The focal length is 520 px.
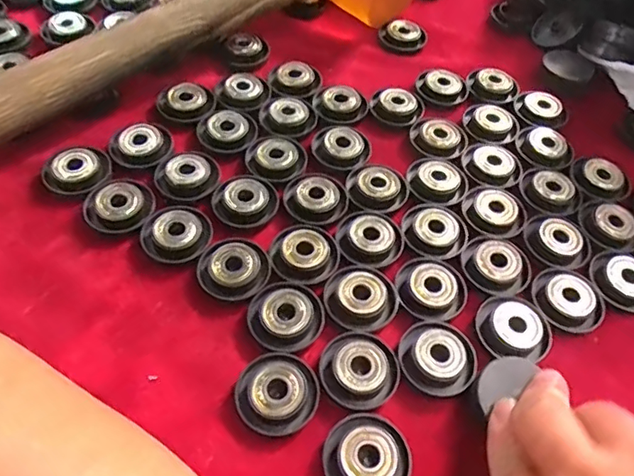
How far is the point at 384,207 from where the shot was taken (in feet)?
0.900

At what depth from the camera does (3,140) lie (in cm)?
26.6

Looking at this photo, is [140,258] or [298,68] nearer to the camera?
[140,258]

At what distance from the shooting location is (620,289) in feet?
0.821

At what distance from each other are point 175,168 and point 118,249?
52 mm

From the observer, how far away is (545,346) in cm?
23.1

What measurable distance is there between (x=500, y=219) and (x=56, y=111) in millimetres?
240

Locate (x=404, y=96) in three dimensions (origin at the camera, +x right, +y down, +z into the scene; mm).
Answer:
(53, -86, 317)

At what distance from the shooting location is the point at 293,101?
1.013ft

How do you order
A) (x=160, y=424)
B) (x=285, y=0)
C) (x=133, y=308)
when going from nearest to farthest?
1. (x=160, y=424)
2. (x=133, y=308)
3. (x=285, y=0)

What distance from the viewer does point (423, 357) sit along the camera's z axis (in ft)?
0.725

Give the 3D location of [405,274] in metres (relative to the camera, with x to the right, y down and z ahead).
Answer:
(0.042, 0.018, 0.251)

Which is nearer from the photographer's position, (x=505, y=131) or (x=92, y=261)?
(x=92, y=261)

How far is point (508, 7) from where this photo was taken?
1.272 ft

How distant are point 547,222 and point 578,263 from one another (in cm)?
2.5

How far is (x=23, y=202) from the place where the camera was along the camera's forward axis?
26.8 cm

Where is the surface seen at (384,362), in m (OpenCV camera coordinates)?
(0.028, 0.053, 0.221)

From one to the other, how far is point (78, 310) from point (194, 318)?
0.169 ft

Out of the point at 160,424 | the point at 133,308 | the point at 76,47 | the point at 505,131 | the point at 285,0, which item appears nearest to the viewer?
the point at 160,424

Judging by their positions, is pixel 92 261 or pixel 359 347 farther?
pixel 92 261

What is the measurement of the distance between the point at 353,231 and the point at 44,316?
145mm

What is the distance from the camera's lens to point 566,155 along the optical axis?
0.994 feet

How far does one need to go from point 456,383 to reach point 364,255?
0.072m
